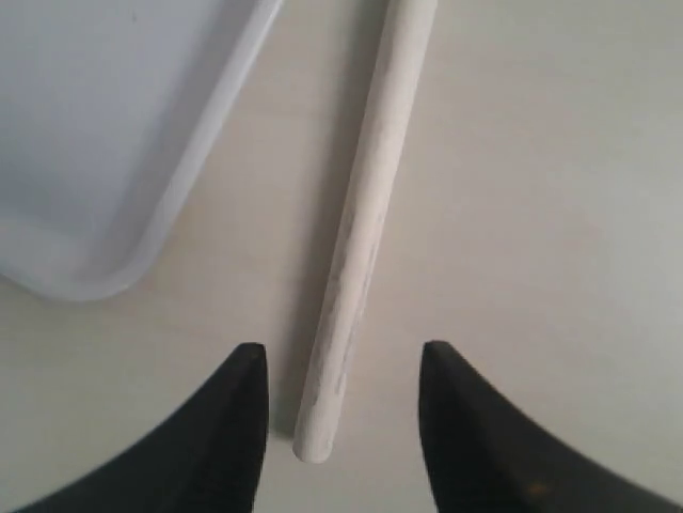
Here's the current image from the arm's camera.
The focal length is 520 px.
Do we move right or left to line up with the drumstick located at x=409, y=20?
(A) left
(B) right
B
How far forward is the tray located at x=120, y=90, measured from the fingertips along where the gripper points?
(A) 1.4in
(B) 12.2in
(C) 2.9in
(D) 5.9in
C
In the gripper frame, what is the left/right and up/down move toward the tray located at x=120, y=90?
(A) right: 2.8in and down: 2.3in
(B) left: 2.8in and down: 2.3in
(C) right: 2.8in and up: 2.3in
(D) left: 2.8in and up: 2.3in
D
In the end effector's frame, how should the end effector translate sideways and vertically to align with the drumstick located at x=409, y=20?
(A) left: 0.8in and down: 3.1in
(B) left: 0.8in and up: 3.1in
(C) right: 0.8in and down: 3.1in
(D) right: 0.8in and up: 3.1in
D
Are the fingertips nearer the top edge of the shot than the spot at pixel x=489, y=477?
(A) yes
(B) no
A
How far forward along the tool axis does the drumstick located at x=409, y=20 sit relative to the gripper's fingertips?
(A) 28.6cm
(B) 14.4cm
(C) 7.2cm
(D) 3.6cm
C
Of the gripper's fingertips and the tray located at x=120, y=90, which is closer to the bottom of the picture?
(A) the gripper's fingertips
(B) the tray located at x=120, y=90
A
